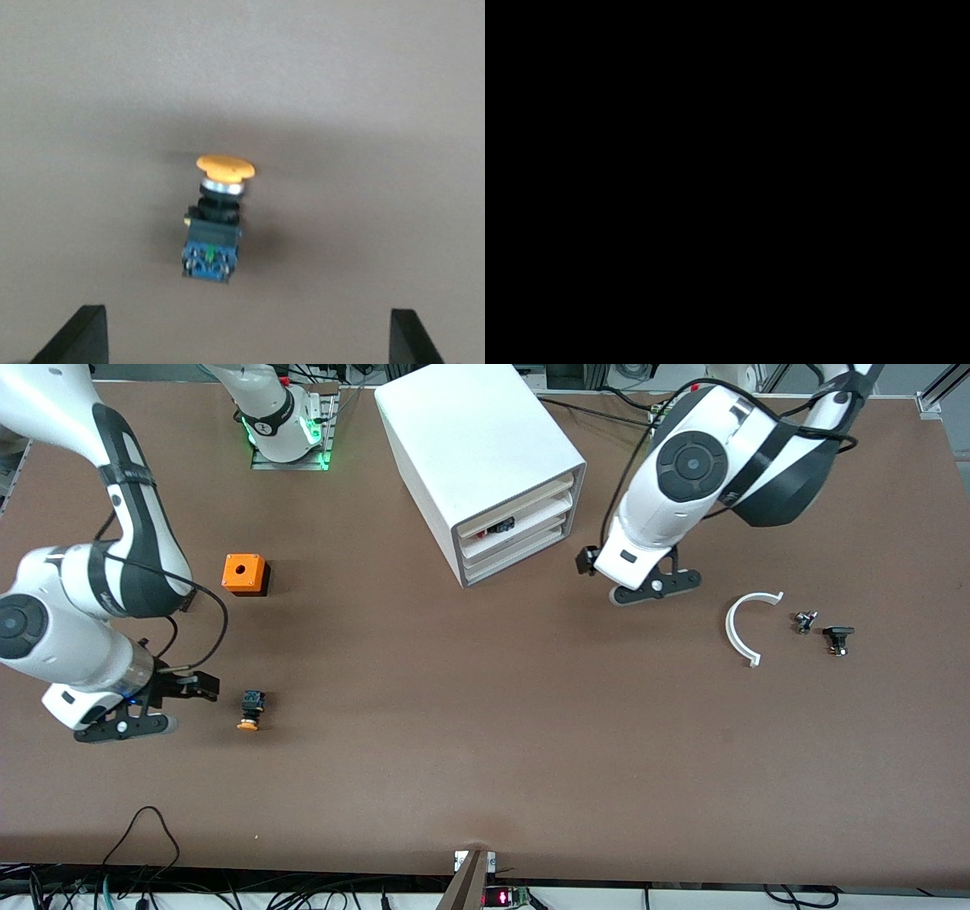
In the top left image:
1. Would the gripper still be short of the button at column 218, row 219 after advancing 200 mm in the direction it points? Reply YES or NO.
NO
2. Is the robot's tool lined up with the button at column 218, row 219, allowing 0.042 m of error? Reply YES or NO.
YES
